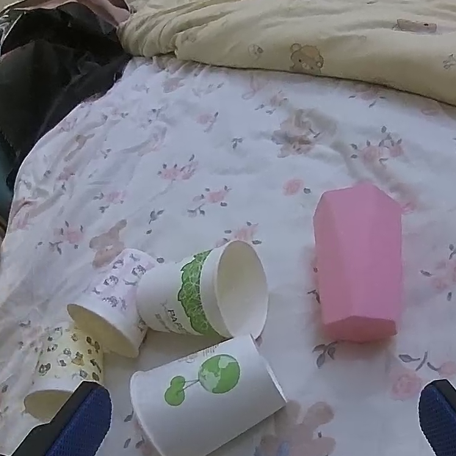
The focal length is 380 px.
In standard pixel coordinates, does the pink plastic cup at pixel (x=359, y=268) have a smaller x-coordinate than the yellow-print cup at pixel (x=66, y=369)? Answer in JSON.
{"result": "no"}
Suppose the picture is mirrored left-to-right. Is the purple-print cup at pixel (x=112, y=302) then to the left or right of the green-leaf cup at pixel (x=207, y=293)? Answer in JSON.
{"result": "right"}
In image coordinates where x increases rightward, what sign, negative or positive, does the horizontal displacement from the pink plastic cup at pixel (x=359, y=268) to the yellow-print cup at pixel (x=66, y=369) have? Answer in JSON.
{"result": "negative"}
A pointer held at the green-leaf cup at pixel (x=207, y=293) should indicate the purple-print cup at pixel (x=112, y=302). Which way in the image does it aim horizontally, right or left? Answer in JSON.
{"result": "left"}
